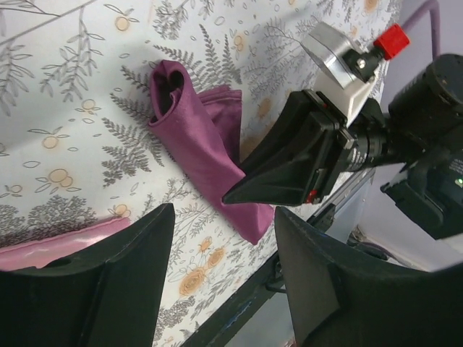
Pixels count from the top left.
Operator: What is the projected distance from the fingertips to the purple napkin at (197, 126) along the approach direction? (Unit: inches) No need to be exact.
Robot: 3 in.
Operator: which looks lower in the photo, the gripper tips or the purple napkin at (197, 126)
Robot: The gripper tips.
